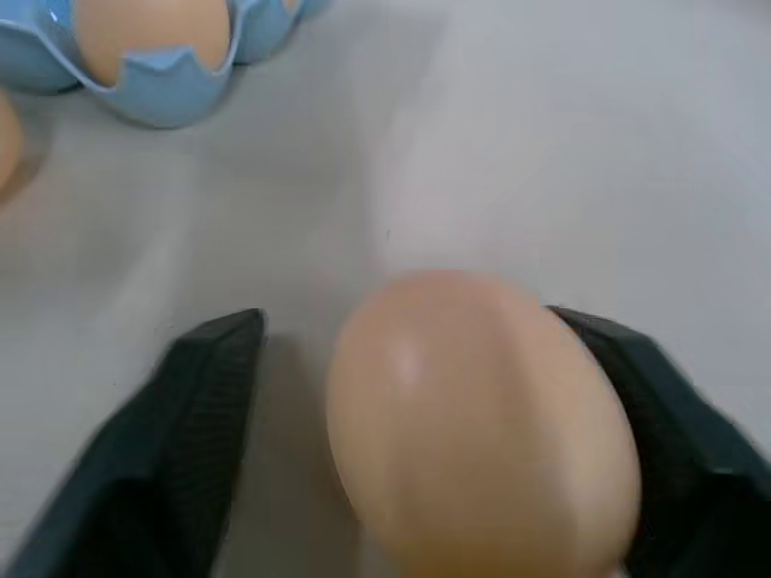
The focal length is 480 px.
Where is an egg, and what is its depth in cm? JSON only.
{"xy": [483, 442], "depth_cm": 6.2}
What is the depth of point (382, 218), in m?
0.12
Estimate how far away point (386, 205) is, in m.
0.13
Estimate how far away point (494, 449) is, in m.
0.06
